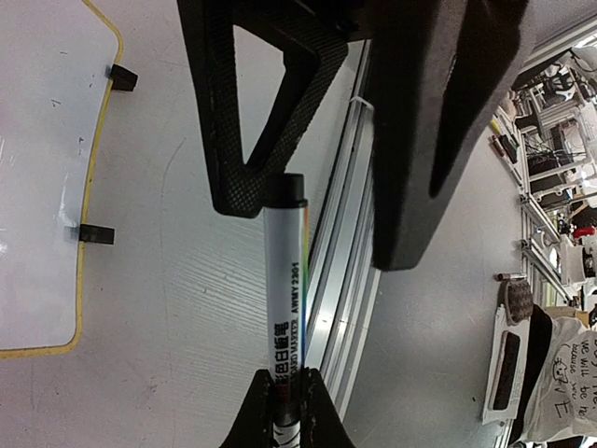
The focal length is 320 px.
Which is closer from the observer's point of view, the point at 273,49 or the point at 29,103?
the point at 29,103

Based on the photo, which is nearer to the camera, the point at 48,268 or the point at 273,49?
the point at 48,268

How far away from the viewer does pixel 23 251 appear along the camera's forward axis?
0.530ft

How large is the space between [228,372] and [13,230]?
21.9 centimetres

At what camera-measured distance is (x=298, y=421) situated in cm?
8.2

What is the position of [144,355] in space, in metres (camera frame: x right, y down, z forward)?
(-0.128, 0.120, 0.240)

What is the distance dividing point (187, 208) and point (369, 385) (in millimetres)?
281

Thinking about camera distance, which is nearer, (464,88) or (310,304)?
(464,88)

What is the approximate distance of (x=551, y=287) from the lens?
63.7cm

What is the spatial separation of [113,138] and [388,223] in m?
0.293

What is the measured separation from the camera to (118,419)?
0.213m

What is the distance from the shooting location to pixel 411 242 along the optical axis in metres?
0.060

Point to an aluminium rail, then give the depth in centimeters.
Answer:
(350, 281), 34.2 centimeters

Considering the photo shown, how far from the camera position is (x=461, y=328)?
42.9 cm

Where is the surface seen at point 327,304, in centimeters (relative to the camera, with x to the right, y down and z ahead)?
(3.9, 9.1, 32.3)

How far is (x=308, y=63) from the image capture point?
10.5cm

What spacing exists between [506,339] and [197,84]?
0.639 m

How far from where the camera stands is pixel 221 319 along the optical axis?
0.921ft

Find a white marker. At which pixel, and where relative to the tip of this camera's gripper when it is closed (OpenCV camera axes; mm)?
[284, 281], offset (-2, -37, -20)
